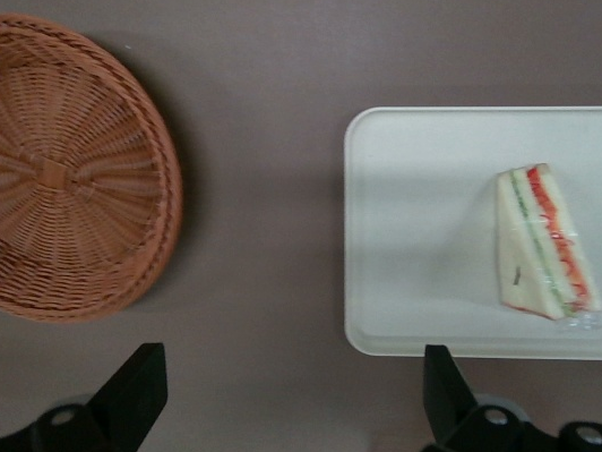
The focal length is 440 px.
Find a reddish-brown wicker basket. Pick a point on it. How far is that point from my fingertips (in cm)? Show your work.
Where the fingertips would meet: pixel (298, 349), depth ≈ 16.3 cm
Reddish-brown wicker basket: pixel (75, 186), depth ≈ 44.7 cm
Forward = object depth - fingertip depth = 44.7 - 16.3 = 28.4 cm
Right of the fingertips ≈ -25.0 cm
Down from the fingertips ≈ -7.5 cm
Total distance = √(forward² + right² + down²) = √(28.4² + (-25.0)² + (-7.5)²) = 38.6 cm
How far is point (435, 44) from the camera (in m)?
0.406
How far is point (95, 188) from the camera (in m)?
0.446
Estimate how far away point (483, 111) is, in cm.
41.8
